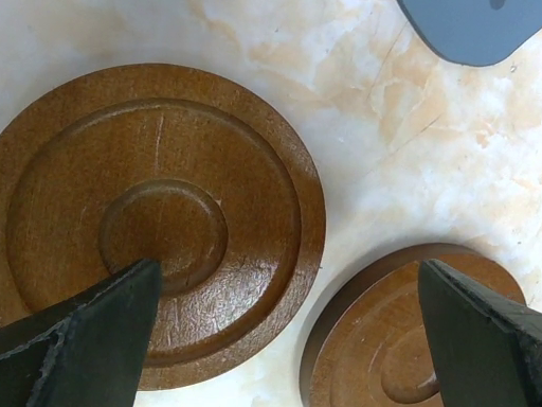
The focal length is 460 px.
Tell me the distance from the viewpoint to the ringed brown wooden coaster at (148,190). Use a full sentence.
The depth at the ringed brown wooden coaster at (148,190) is 142 millimetres.
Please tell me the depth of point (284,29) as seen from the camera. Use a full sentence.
Seen from the camera, point (284,29) lies at a depth of 147 millimetres.
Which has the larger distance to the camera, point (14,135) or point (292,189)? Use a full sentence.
Of the pair point (14,135) and point (292,189), the one farther out is point (292,189).
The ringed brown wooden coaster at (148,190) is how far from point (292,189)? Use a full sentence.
The vector from point (292,189) to the ringed brown wooden coaster at (148,190) has a length of 46 millimetres.
